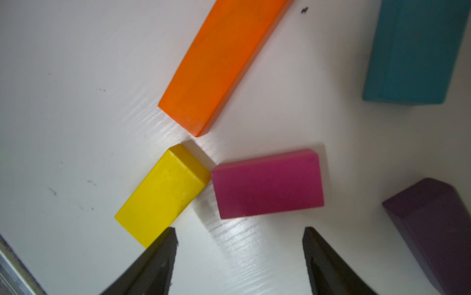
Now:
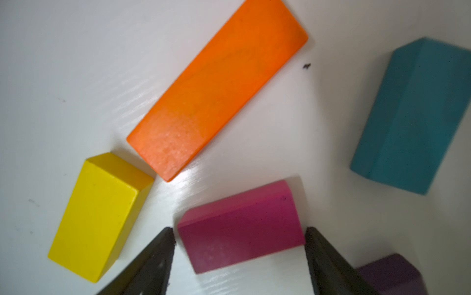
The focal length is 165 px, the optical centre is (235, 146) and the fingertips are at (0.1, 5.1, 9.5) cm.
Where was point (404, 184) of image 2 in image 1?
[419, 95]
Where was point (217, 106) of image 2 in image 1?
[229, 58]
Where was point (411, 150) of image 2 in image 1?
[419, 60]
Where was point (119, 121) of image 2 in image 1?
[150, 98]
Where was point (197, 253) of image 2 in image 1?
[224, 201]
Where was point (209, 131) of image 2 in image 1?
[225, 83]
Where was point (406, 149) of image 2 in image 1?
[414, 60]
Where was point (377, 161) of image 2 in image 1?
[386, 79]
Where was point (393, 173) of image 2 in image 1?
[405, 87]
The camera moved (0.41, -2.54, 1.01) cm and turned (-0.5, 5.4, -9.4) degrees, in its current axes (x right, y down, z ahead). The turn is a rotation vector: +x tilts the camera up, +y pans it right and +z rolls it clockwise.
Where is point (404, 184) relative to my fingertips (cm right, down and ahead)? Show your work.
In image 1: (419, 95)
Lens distortion: small, but non-square pixels can throw off triangulation
Depth ≈ 7.8 cm
Right of the camera = (x − centre x) × depth / focal length = (404 − 235) × 7.8 / 165 = 8.0 cm
Down from the camera = (y − centre y) × depth / focal length = (184 − 146) × 7.8 / 165 = 1.8 cm
From the fingertips = (right, down, depth) − fingertips = (8.0, 1.8, 7.8) − (0.1, 5.1, 9.5) = (7.9, -3.3, -1.7) cm
Would closing now pinch that exact spot? no
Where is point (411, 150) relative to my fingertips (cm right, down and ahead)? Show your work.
In image 1: (419, 60)
Lens distortion: small, but non-square pixels can throw off triangulation
Depth ≈ 7.6 cm
Right of the camera = (x − centre x) × depth / focal length = (411 − 235) × 7.6 / 165 = 8.1 cm
Down from the camera = (y − centre y) × depth / focal length = (150 − 146) × 7.6 / 165 = 0.2 cm
From the fingertips = (right, down, depth) − fingertips = (8.1, 0.2, 7.6) − (0.1, 5.1, 9.5) = (8.0, -4.9, -1.9) cm
Would closing now pinch that exact spot? no
